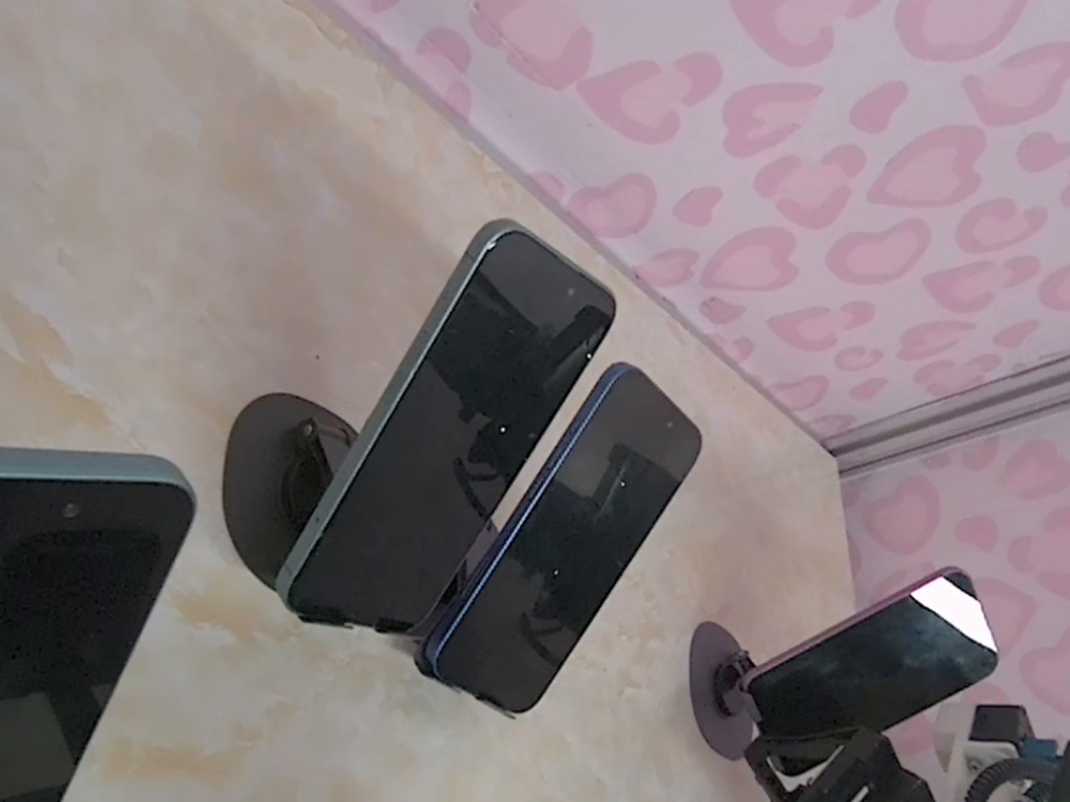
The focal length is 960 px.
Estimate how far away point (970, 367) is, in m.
0.840
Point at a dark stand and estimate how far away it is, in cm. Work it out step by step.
Pixel: (287, 444)
Edge pixels: (233, 542), (310, 401)
Size in pixels = sqrt((310 - 233)^2 + (542 - 401)^2) = 161 px
Physical size: about 6.8 cm
Distance from the camera = focal length * physical size / size in pixels = 960 * 6.8 / 161 = 40.5 cm
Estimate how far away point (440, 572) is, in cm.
37.0
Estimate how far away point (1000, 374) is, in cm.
85.3
